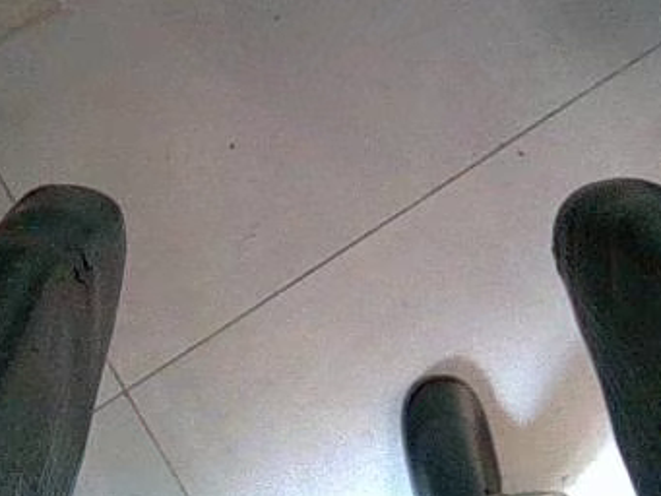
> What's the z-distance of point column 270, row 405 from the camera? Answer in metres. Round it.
0.64
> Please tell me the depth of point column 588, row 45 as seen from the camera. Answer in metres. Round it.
0.64
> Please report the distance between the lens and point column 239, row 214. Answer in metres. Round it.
0.65
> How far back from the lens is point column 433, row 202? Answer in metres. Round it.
0.64
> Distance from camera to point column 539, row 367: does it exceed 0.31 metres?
yes
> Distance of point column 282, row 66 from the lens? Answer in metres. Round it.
0.65
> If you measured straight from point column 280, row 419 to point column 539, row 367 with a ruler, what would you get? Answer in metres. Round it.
0.21
